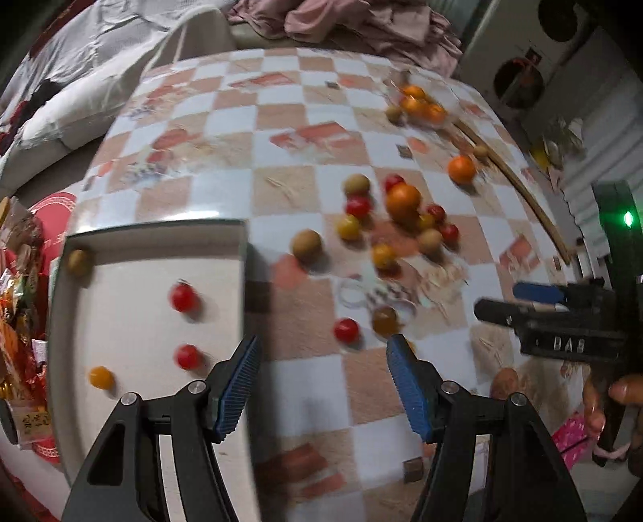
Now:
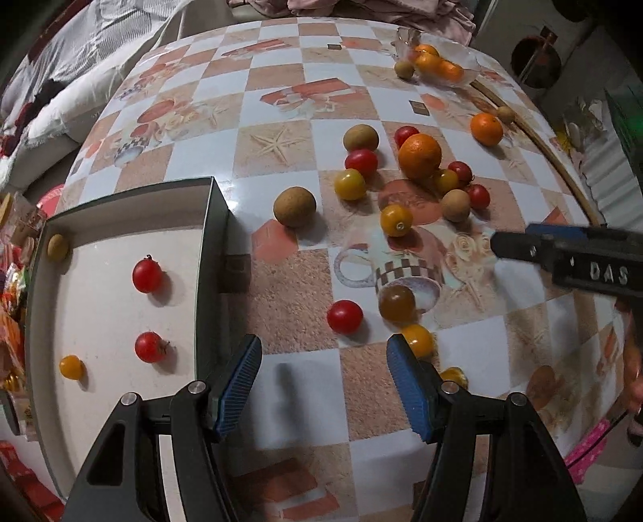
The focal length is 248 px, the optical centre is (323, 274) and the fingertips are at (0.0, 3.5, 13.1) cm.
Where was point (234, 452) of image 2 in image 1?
[258, 441]
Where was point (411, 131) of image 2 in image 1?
[397, 179]
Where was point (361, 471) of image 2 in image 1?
[362, 451]
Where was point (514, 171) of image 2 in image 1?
[484, 206]
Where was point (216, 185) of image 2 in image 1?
[243, 226]
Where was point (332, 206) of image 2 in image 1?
[334, 244]
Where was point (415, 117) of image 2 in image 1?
[401, 162]
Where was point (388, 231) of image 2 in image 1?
[377, 265]
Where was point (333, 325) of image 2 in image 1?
[336, 336]
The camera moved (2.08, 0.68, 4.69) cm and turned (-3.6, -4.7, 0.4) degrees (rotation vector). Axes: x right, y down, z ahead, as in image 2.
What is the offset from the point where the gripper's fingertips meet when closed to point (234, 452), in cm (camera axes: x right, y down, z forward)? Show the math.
In image 1: (258, 441)
Lens distortion: too large to triangulate
Depth by eye: about 12.0 cm
Right of the camera: about -5.7 cm
Down from the camera: about 11.4 cm
From the fingertips = (right, down, depth) - fingertips = (-5.7, 11.4, 12.0) - (0.0, 3.5, 13.1) = (-5.7, 7.9, -1.1) cm
Between the fingers? no
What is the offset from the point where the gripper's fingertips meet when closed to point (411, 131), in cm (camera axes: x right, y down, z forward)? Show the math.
In image 1: (397, 179)
Lens distortion: too large to triangulate
Depth by eye: about 17.2 cm
Right of the camera: about 7.3 cm
Down from the camera: about -11.8 cm
From the fingertips = (right, down, depth) - fingertips = (7.3, -11.8, 17.2) - (0.0, 3.5, 13.1) = (7.3, -15.3, 4.1) cm
Between the fingers? no
